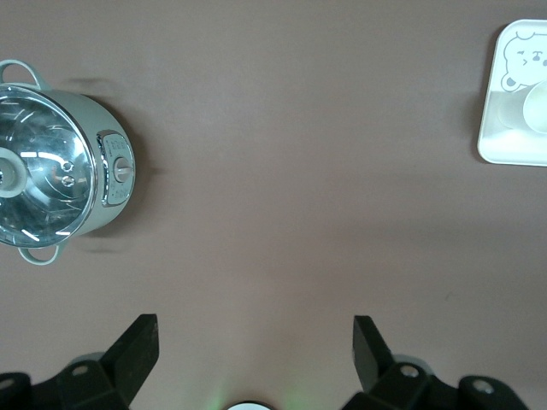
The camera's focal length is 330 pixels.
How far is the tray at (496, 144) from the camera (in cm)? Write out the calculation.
Physical size ≈ 22.1 cm
Edge pixels: (512, 23), (512, 164)
Size in pixels = 164 - 23 = 141 px
Depth = focal length · physical size / size in pixels = 330 · 22.1 / 141 = 51.7 cm
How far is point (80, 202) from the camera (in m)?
0.529
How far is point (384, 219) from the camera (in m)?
0.600
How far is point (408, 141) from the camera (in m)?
0.569
